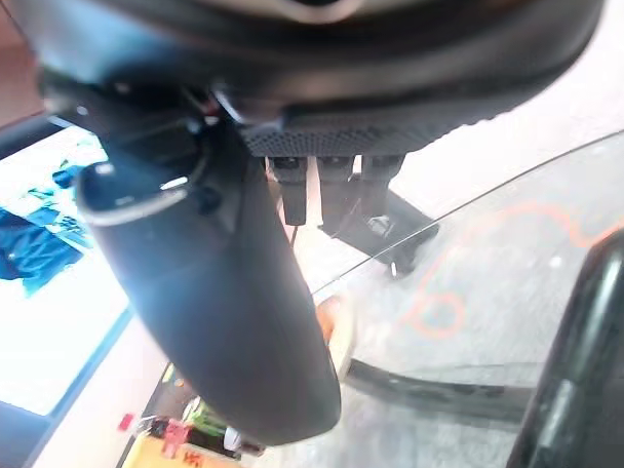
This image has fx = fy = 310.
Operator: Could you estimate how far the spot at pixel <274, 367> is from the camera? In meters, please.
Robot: About 0.080 meters
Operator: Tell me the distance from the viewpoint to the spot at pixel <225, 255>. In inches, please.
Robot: About 2.4 inches
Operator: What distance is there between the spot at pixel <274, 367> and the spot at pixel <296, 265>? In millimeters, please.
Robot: About 27 millimeters
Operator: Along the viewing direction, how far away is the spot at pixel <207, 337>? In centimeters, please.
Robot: About 6.9 centimeters
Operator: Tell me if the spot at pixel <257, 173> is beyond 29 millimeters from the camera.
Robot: Yes
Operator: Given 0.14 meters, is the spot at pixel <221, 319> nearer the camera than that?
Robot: Yes
